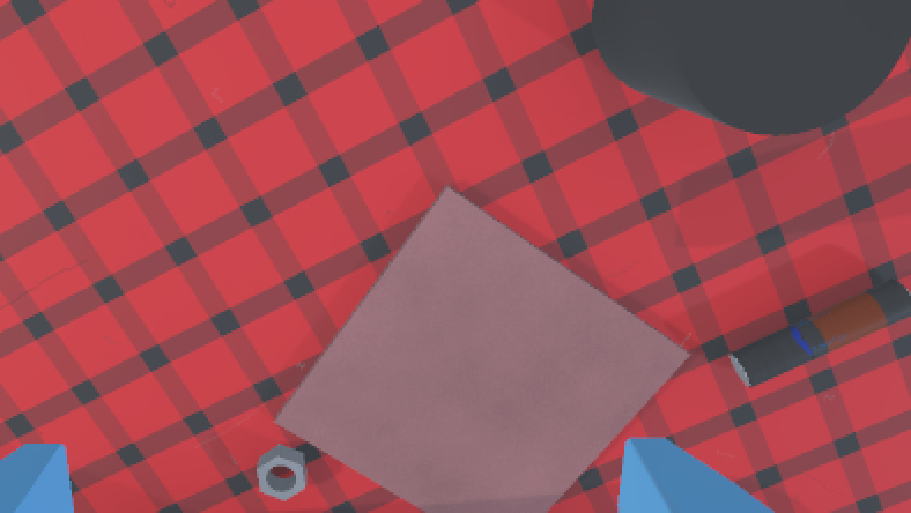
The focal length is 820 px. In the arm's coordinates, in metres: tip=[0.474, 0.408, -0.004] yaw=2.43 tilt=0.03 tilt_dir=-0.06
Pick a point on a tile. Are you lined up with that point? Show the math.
Tile: at (479, 377)
Where the gripper would land: (351, 310)
Offset right in the image ≈ 0.036 m
Offset up in the image ≈ -0.018 m
Image right, in the arm's axes = (cos(yaw), sin(yaw)) = (cos(2.43), sin(2.43)) = (-0.757, 0.653)
Image up, in the arm's axes = (-sin(yaw), cos(yaw)) = (-0.653, -0.757)
Move = offset right × image right + offset up × image up = 0.036 × (-0.757, 0.653) + (-0.018) × (-0.653, -0.757) = (-0.015, 0.037) m
Target = tip + move = (0.474, 0.408) + (-0.015, 0.037) = (0.459, 0.445) m
Length of the move = √((-0.015)² + 0.037²) = 0.040 m
Lined up (within 0.02 m)? 0.040 ≥ 0.02, so no
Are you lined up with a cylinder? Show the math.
Cylinder: at (761, 8)
Where the gripper would land: (351, 310)
Offset right in the image ≈ 0.072 m
Offset up in the image ≈ 0.078 m
Image right, in the arm's axes = (cos(yaw), sin(yaw)) = (cos(2.43), sin(2.43)) = (-0.757, 0.653)
Image up, in the arm's axes = (-sin(yaw), cos(yaw)) = (-0.653, -0.757)
Move = offset right × image right + offset up × image up = 0.072 × (-0.757, 0.653) + 0.078 × (-0.653, -0.757) = (-0.105, -0.012) m
Target = tip + move = (0.474, 0.408) + (-0.105, -0.012) = (0.369, 0.396) m
Length of the move = √((-0.105)² + (-0.012)²) = 0.106 m
Lined up (within 0.02 m)? 0.106 ≥ 0.02, so no
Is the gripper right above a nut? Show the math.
Nut: at (276, 484)
Where the gripper would land: (351, 310)
Offset right in the image ≈ -0.021 m
Offset up in the image ≈ -0.052 m
Image right, in the arm's axes = (cos(yaw), sin(yaw)) = (cos(2.43), sin(2.43)) = (-0.757, 0.653)
Image up, in the arm's axes = (-sin(yaw), cos(yaw)) = (-0.653, -0.757)
Move = offset right × image right + offset up × image up = -0.021 × (-0.757, 0.653) + (-0.052) × (-0.653, -0.757) = (0.050, 0.026) m
Target = tip + move = (0.474, 0.408) + (0.050, 0.026) = (0.524, 0.434) m
Length of the move = √(0.050² + 0.026²) = 0.056 m
Lined up (within 0.02 m)? 0.056 ≥ 0.02, so no
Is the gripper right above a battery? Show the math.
Battery: at (824, 331)
Where the gripper would land: (351, 310)
Offset right in the image ≈ 0.122 m
Offset up in the image ≈ -0.002 m
Image right, in the arm's axes = (cos(yaw), sin(yaw)) = (cos(2.43), sin(2.43)) = (-0.757, 0.653)
Image up, in the arm's axes = (-sin(yaw), cos(yaw)) = (-0.653, -0.757)
Move = offset right × image right + offset up × image up = 0.122 × (-0.757, 0.653) + (-0.002) × (-0.653, -0.757) = (-0.091, 0.081) m
Target = tip + move = (0.474, 0.408) + (-0.091, 0.081) = (0.383, 0.489) m
Length of the move = √((-0.091)² + 0.081²) = 0.122 m
Lined up (within 0.02 m)? 0.122 ≥ 0.02, so no
